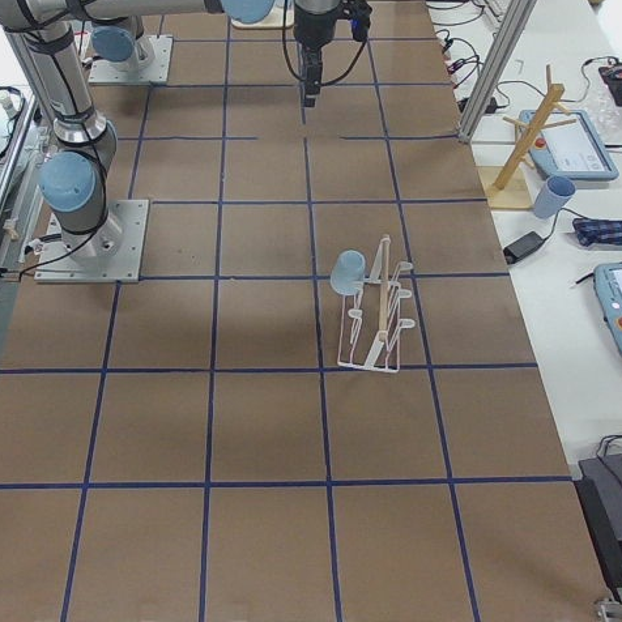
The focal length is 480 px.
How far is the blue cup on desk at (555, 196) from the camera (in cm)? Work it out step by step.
Edge pixels: (546, 217), (564, 176)
Physical size: about 11.9 cm
Size in pixels = sqrt((564 - 546)^2 + (217 - 176)^2) = 45 px
Distance = focal length * physical size / size in pixels = 480 * 11.9 / 45 = 126.9 cm
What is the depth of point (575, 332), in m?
1.18
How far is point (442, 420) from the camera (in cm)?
100.3
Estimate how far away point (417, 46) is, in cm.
163.6
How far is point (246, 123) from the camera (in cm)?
145.0
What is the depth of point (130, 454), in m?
0.98
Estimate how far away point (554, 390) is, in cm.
111.6
